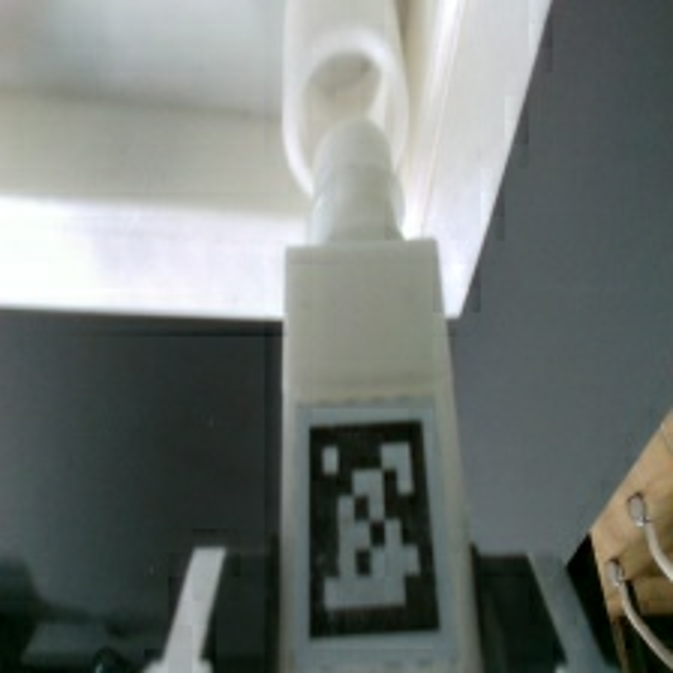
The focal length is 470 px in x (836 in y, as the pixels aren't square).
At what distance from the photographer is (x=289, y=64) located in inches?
4.75

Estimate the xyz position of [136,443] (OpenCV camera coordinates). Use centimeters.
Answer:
(-10.2, 3.1, 23.7)

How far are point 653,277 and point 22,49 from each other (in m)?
0.239

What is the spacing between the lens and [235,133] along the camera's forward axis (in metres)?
0.148

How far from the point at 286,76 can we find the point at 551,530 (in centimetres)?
26.9

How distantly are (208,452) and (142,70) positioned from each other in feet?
0.423

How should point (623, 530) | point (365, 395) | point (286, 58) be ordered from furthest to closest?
point (623, 530) → point (286, 58) → point (365, 395)

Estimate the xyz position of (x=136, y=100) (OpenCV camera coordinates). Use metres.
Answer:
(-0.064, -0.040, 0.148)

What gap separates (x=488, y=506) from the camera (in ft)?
0.957

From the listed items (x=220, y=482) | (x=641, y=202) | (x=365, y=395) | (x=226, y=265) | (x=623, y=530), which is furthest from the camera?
(x=623, y=530)

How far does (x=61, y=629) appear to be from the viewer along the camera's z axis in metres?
0.339

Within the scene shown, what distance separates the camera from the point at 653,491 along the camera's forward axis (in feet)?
6.891

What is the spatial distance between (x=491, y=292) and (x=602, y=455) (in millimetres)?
120

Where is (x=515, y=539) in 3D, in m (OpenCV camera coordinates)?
(0.116, 0.078, 0.316)

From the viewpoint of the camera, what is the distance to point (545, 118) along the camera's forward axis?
0.163 m

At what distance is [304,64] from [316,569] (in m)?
0.073

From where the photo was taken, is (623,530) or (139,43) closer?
(139,43)

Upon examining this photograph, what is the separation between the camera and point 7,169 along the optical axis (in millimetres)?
133

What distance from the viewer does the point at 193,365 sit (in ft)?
0.695

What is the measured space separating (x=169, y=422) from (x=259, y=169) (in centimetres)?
11.8

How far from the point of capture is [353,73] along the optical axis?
13.7cm

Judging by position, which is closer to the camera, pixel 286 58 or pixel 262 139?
pixel 286 58

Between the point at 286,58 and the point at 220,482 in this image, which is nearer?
the point at 286,58
